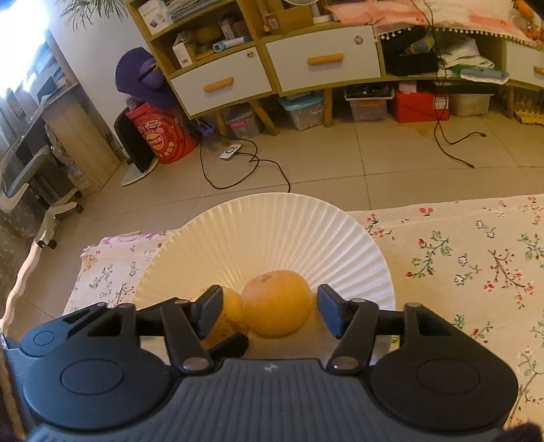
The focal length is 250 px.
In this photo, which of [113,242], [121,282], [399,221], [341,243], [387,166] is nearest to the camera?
[341,243]

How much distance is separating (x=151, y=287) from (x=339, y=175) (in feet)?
2.184

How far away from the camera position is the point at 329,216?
0.197 meters

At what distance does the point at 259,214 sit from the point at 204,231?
5.5 centimetres

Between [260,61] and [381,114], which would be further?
[381,114]

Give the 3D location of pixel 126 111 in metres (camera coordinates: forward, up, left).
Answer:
(1.011, 0.599, 0.714)

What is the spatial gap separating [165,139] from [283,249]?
111.4 centimetres

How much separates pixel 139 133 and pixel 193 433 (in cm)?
135.6

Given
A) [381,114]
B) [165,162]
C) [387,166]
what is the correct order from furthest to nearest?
[165,162], [381,114], [387,166]

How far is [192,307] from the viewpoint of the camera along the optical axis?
3.94 inches

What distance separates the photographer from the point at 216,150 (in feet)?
3.564

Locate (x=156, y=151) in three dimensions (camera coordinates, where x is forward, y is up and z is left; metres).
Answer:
(1.147, 0.404, 0.573)

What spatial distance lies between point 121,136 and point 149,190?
0.307m

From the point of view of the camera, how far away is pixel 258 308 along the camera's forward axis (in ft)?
0.526

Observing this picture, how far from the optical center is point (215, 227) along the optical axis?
0.236 metres

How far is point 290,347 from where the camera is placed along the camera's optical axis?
0.552ft

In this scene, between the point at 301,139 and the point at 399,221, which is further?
the point at 301,139

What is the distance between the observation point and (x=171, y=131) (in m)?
1.077

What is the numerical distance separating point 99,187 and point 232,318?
1698 mm

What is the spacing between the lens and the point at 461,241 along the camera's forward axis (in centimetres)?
17.5

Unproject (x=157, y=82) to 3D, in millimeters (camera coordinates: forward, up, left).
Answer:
(853, 623, 472)

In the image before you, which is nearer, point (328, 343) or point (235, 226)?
point (328, 343)

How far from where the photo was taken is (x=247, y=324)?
16.9cm
